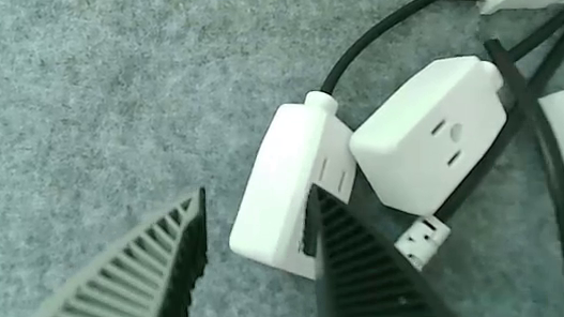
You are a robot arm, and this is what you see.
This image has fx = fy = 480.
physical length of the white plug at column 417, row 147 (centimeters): 5.6
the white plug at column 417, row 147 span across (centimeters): 3.4
